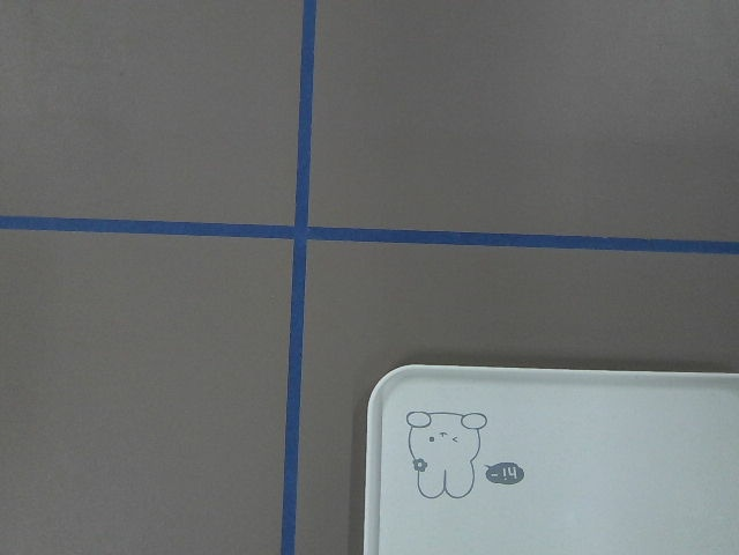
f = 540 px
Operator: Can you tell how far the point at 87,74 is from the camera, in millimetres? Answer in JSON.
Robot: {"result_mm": 416}
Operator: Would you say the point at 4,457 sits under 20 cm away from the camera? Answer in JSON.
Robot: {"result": false}
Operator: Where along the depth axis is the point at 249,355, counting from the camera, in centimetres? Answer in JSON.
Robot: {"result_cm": 40.4}
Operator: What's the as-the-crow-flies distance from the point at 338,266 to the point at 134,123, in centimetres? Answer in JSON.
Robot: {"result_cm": 19.3}
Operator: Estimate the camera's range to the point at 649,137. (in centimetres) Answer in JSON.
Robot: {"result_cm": 42.0}
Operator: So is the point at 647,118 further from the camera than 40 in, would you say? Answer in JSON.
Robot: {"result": false}
